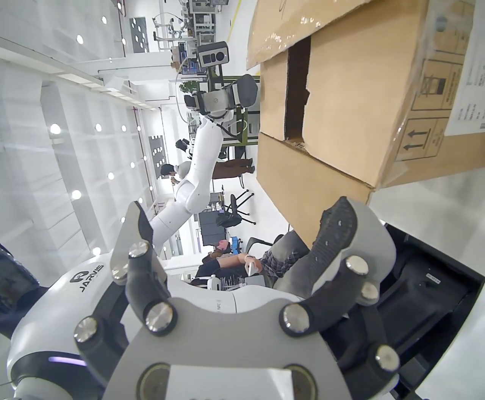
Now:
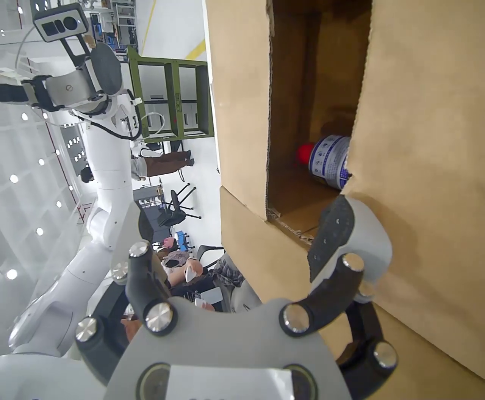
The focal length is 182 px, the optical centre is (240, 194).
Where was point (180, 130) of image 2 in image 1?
[244, 138]
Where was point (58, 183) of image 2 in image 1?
[143, 183]
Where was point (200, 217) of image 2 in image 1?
[255, 223]
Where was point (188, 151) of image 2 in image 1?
[250, 159]
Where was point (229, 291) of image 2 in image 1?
[272, 281]
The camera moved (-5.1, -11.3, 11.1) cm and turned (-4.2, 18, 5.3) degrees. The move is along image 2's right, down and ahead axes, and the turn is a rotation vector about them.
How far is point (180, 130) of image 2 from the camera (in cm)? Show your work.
In image 1: (244, 138)
Lens distortion: small
Without the rotation = (244, 138) rotated by (4.2, -18, -5.3) degrees = (178, 122)
Disparity in y = 122 - 130 = -8 px, too small to triangulate
Depth ≈ 169.4 cm
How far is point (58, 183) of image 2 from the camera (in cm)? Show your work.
In image 1: (143, 183)
Lens distortion: too large to triangulate
Depth ≈ 514.2 cm
